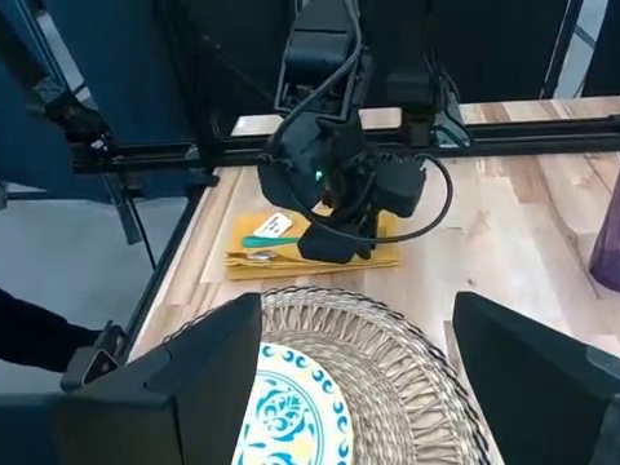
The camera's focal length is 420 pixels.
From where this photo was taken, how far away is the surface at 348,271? Looks like 54.2 cm.
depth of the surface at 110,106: The depth is 156.3 cm.
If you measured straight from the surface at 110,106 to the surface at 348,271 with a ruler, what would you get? The distance is about 138.9 cm.
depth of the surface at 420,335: 45.7 cm from the camera.
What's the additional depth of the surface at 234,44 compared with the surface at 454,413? by 95.3 cm
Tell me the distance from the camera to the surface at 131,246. 176.5 cm from the camera.
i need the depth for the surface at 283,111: Roughly 39.1 cm.
